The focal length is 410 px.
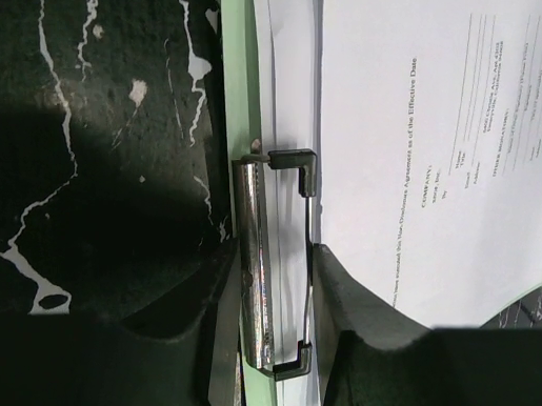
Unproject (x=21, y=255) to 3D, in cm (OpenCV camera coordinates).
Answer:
(-6.7, 1.4, 11.3)

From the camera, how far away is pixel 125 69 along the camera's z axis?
0.12 m

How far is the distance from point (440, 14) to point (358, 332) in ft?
0.54

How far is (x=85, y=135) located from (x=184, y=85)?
0.108 ft

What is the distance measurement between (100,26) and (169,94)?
26 mm

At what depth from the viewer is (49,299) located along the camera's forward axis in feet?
0.39

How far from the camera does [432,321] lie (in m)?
0.25

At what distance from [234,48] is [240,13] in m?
0.01

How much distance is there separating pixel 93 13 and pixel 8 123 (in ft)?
0.12

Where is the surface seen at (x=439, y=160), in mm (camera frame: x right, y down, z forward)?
(87, -22, 208)

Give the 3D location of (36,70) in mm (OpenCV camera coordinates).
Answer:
(-59, -33, 103)

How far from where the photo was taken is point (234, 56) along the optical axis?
131mm

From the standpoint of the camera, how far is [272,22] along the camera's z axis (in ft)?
0.44

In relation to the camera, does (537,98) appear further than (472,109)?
Yes

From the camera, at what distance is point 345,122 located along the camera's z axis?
16.3cm

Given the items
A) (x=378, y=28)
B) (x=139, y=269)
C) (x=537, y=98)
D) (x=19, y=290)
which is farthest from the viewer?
(x=537, y=98)

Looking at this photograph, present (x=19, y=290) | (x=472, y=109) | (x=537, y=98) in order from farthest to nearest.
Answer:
1. (x=537, y=98)
2. (x=472, y=109)
3. (x=19, y=290)

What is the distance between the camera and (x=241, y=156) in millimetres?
140

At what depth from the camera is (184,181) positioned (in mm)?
136

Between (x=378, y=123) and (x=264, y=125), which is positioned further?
(x=378, y=123)

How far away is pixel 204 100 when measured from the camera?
0.436ft

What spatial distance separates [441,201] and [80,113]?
7.12 inches
